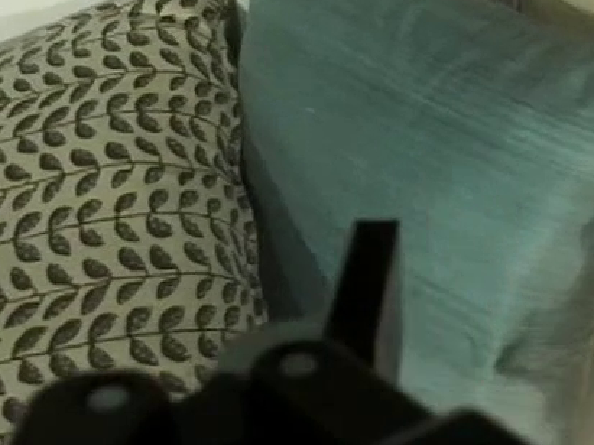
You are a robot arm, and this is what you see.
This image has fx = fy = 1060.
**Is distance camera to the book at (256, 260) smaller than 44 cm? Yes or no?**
I can't tell, because I don't see any book.

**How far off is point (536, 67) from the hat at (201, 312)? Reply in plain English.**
No hat in view, so I can't say.

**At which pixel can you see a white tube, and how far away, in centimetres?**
I can't see the white tube here.

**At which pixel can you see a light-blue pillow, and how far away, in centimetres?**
(458, 119), 66.3 cm

